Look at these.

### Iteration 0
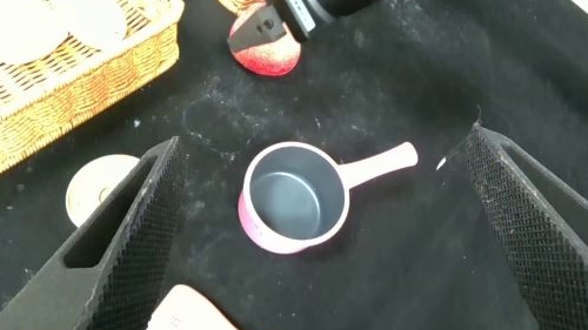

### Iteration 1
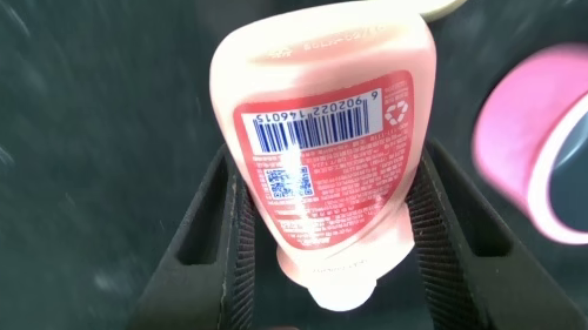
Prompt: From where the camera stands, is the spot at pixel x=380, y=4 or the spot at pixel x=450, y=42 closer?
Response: spot at pixel x=380, y=4

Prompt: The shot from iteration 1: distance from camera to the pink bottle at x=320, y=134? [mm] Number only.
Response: 82

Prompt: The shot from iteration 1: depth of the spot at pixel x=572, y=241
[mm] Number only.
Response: 183

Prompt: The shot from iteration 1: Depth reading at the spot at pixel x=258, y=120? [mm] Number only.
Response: 81

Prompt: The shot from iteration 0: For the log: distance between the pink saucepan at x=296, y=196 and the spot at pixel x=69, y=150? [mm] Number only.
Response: 201

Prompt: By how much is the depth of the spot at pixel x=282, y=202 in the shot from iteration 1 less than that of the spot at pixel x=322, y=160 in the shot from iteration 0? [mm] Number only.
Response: 233

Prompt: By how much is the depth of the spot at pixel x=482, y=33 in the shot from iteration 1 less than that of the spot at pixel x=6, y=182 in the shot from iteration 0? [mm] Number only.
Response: 111

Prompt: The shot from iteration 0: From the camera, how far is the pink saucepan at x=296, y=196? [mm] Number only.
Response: 361

